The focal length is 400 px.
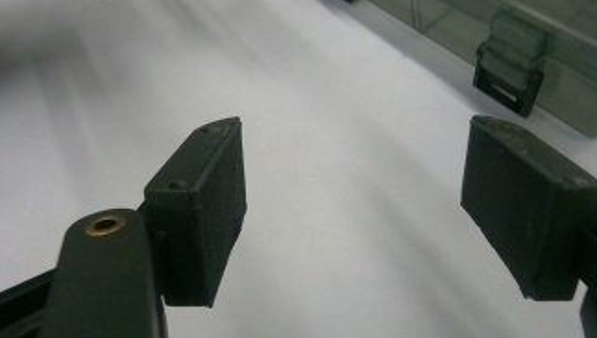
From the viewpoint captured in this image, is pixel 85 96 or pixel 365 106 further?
pixel 85 96

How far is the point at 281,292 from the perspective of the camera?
0.514ft

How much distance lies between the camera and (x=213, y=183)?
0.269ft

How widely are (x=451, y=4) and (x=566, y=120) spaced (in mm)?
65

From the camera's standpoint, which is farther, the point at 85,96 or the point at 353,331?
the point at 85,96

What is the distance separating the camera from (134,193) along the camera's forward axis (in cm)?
20.4

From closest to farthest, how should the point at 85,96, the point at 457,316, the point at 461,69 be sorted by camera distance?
the point at 457,316 < the point at 461,69 < the point at 85,96

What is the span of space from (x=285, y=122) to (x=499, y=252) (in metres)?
0.13

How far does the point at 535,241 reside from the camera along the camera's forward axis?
0.250 ft

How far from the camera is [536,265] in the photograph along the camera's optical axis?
0.249ft

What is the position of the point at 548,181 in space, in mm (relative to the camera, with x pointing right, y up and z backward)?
(46, -2, -71)

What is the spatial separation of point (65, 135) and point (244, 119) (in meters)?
0.11

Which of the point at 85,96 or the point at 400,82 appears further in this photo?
the point at 85,96

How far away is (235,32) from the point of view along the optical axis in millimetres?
243

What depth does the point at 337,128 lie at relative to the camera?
0.19 metres

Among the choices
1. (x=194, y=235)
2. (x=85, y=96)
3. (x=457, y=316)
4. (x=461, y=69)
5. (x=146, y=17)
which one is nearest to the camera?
(x=194, y=235)

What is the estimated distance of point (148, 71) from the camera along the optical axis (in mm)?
249

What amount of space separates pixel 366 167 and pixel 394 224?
2.9 cm

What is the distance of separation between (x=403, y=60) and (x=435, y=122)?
0.04 m

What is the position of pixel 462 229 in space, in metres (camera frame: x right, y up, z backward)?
(0.061, -0.023, -0.146)

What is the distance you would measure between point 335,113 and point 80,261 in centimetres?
14.2

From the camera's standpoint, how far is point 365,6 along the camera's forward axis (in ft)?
0.72

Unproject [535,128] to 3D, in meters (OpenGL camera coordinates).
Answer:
(0.097, 0.017, -0.157)
